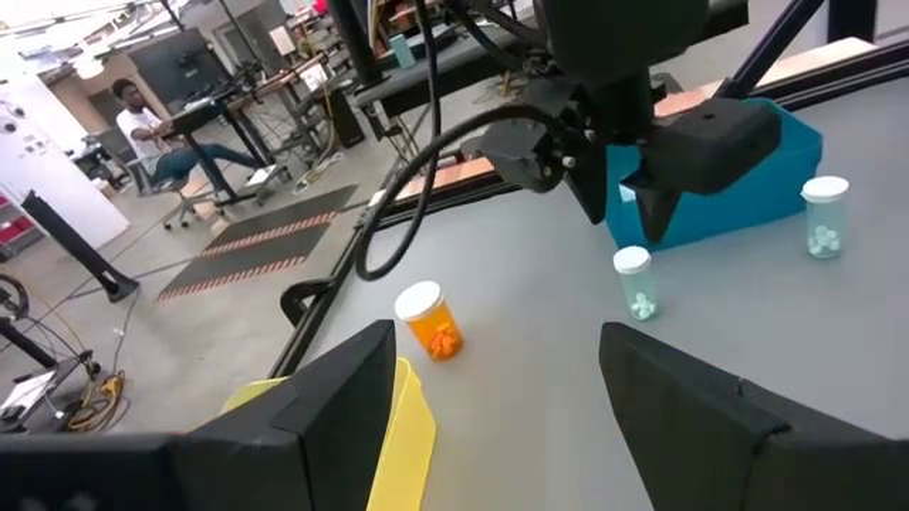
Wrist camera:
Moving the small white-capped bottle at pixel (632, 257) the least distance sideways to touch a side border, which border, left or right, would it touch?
right
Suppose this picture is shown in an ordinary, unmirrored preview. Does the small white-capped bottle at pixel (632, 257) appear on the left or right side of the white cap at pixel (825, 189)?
left
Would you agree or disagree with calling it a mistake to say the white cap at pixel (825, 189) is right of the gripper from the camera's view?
disagree
